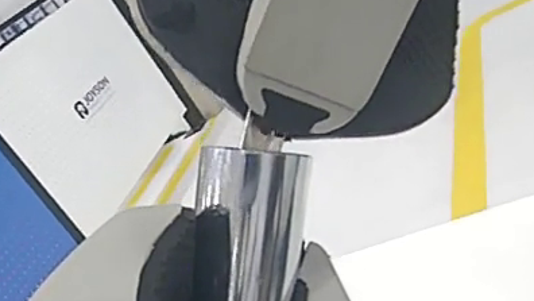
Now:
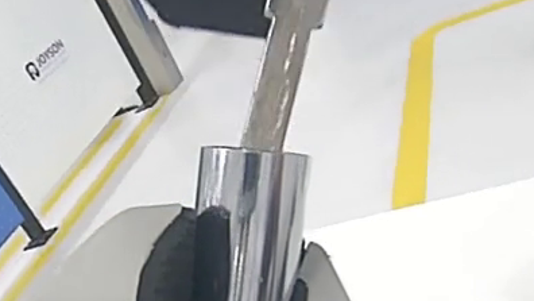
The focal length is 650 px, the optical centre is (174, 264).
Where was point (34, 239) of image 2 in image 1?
hidden
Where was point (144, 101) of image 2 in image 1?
[192, 126]
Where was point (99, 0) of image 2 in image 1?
[139, 33]
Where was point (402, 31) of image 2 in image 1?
hidden
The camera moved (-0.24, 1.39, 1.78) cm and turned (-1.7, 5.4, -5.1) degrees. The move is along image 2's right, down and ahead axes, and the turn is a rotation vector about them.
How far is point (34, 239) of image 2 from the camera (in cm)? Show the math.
Match in image 1: hidden, so can't triangulate
Estimated depth ≈ 309.0 cm
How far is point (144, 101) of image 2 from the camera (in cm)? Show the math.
Match in image 1: (192, 126)
Lens distortion: small
Without the rotation = (192, 126) rotated by (1.7, -5.4, 5.1) degrees = (144, 105)
Parallax in y = 105 - 101 = 4 px, too small to triangulate
Estimated depth ≈ 415.1 cm
